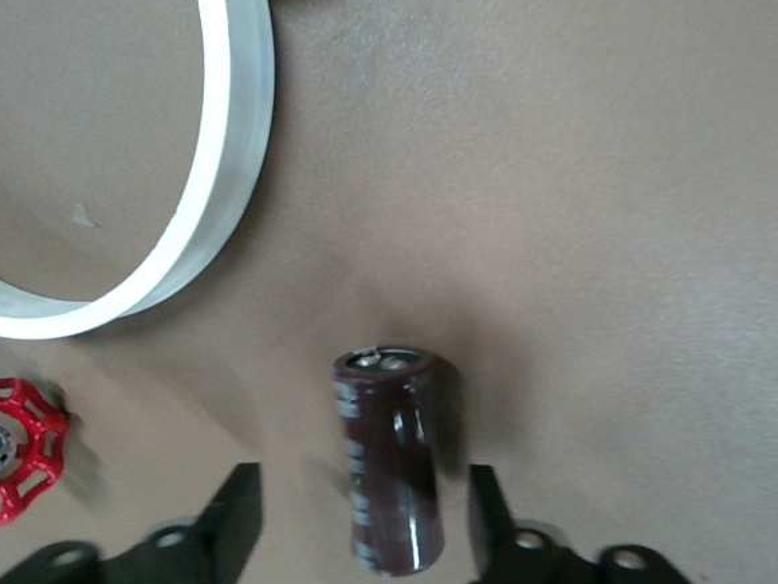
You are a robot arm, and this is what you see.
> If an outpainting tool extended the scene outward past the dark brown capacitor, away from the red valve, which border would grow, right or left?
right
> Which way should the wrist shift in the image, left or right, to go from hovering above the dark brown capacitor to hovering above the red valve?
left
